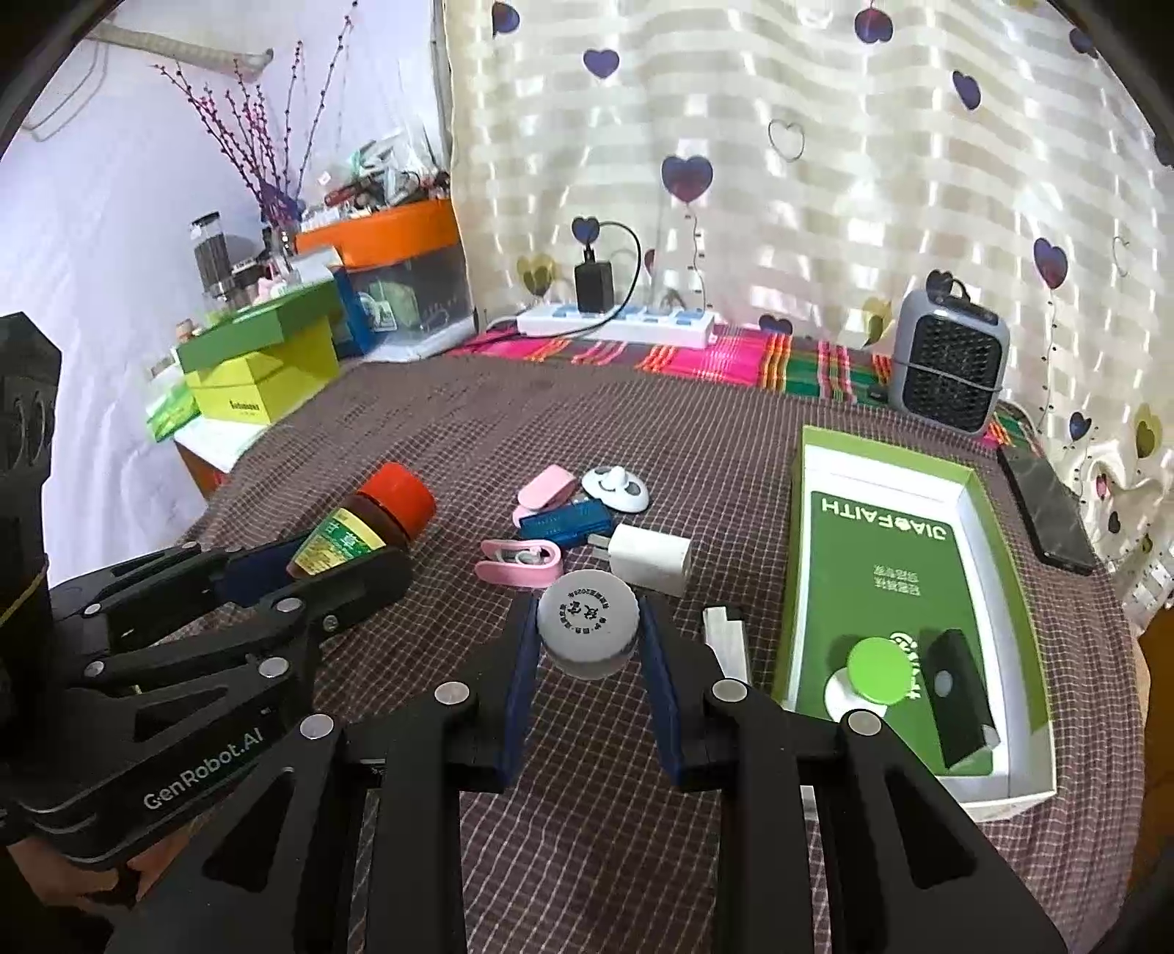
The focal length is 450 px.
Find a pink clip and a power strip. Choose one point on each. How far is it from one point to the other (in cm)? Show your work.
Pink clip: pixel (532, 564), depth ≈ 24.8 cm
Power strip: pixel (642, 326), depth ≈ 50.7 cm
Offset in the image plane ≈ 25.6 cm
Depth offset = 50.7 - 24.8 = 25.9 cm
Distance = sqrt(offset in the image plane^2 + depth offset^2) = sqrt(25.6^2 + 25.9^2) = 36.4 cm
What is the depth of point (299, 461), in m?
0.366
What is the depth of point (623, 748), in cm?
16.7
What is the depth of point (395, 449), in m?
0.352
